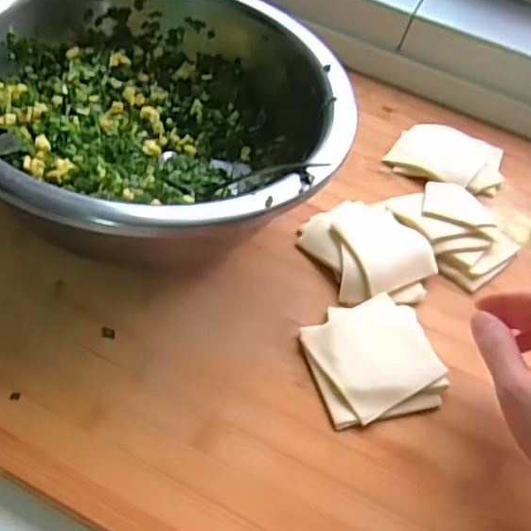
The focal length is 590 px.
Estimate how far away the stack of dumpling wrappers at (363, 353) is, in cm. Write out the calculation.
Edge pixels: (377, 294), (422, 411)
True size ≈ 7.7 cm
Apparent size = √((422 − 377)² + (411 − 294)²) = 125 px
Depth = focal length × true size ÷ apparent size = 590 × 7.7 ÷ 125 = 36.3 cm
